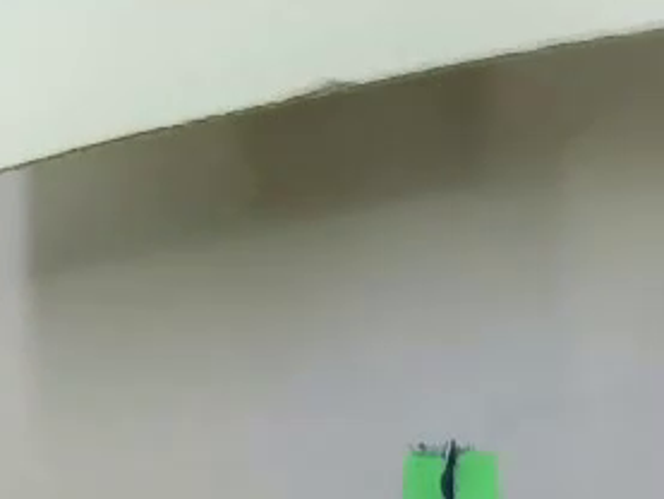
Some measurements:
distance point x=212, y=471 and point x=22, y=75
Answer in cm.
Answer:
16.6 cm.
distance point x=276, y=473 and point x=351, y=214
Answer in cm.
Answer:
10.7 cm.
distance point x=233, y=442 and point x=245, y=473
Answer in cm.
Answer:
1.3 cm.
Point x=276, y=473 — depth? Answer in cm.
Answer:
31.9 cm.
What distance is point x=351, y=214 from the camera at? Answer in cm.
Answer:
35.1 cm.
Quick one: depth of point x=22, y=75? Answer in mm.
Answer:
232 mm.
